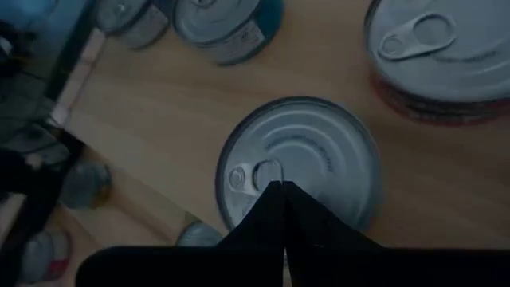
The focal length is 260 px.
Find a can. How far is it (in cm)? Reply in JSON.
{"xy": [229, 27], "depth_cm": 17.9}
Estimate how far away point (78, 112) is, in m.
0.290
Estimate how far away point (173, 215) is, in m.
0.380
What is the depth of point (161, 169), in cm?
21.6
